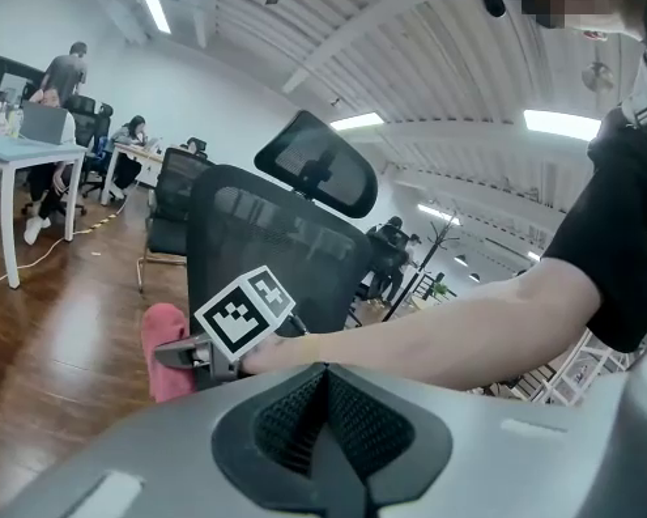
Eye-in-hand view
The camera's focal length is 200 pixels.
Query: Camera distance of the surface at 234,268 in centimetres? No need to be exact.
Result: Close to 36 centimeters.
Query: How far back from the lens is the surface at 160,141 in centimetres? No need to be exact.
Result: Depth: 209 centimeters.
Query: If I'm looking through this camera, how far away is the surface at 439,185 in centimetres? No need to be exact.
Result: 354 centimeters from the camera.
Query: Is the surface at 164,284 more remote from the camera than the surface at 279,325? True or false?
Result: True
